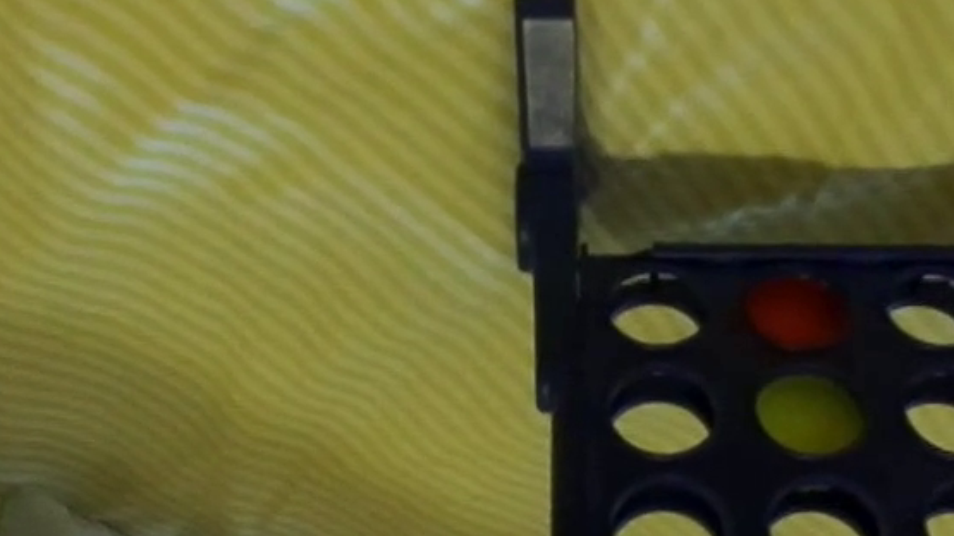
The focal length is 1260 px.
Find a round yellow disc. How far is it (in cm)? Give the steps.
Position in the image: (810, 418)
Endpoints: (757, 415), (862, 415)
Span in pixels = 862 - 757 = 105 px
True span ≈ 2.4 cm
Distance from the camera = focal length × true span / span in pixels = 1260 × 2.4 / 105 = 28.8 cm
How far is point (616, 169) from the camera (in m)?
0.341
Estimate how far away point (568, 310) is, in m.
0.305
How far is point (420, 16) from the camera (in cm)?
30.3
